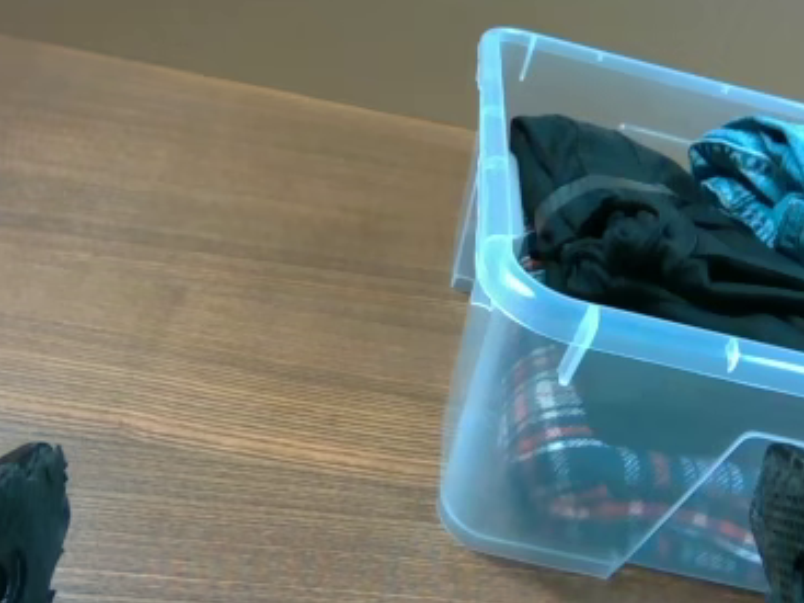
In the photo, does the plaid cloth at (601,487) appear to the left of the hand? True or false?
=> False.
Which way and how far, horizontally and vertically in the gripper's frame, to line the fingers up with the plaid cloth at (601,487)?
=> 6.4 centimeters right, 11.6 centimeters down.
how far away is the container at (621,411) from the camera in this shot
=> 22.2 centimeters.
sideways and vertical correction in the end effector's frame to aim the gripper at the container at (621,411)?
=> 6.4 centimeters right, 7.7 centimeters down.
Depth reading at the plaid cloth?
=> 24.5 centimeters.
